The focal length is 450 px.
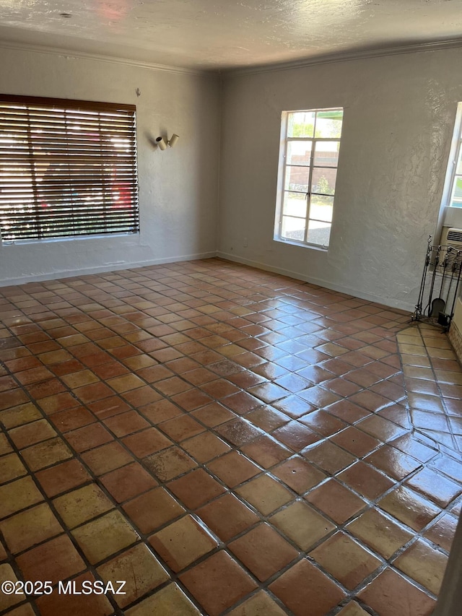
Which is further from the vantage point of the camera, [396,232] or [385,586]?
[396,232]

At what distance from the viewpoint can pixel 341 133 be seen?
17.7 feet

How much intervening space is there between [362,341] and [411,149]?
7.09 feet

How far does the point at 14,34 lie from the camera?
4.58 meters

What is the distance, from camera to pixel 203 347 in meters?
4.01

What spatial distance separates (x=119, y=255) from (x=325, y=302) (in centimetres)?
299

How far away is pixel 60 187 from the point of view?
18.8 feet

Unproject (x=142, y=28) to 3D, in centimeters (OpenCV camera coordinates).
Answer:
(-83, -262, 425)

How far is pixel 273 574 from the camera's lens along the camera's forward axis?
1865 millimetres

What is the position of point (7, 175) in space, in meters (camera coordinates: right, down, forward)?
(-2.62, -1.55, 5.31)

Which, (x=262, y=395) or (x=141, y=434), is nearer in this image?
(x=141, y=434)

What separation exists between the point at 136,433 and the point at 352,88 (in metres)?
4.52

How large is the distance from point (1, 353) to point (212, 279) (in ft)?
9.93

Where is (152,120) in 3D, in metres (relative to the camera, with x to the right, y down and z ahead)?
(-1.08, -2.60, 6.27)

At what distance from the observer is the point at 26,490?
2273 mm

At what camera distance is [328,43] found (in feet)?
15.2

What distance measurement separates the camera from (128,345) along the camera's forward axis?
4012mm

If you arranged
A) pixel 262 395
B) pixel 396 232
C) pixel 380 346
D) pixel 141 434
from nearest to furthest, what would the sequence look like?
pixel 141 434
pixel 262 395
pixel 380 346
pixel 396 232

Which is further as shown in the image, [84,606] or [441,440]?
[441,440]

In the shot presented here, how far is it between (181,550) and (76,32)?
475 centimetres

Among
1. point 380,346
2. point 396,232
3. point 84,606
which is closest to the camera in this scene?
point 84,606

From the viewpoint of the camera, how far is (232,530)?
2.07m

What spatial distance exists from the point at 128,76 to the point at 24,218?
7.45 feet
